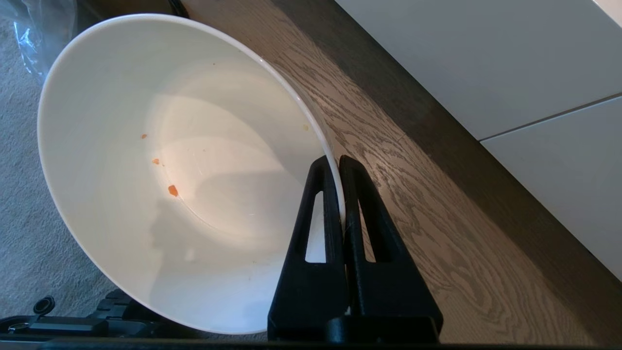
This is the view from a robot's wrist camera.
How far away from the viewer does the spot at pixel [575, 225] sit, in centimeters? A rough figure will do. roughly 51 centimeters
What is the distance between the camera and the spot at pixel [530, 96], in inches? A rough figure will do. roughly 15 inches
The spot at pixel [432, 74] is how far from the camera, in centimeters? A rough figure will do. roughly 51 centimeters
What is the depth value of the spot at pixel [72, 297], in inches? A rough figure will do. roughly 25 inches
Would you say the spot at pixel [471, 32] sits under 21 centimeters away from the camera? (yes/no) no
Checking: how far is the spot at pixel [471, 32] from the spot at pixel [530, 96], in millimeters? roughly 106 millimeters
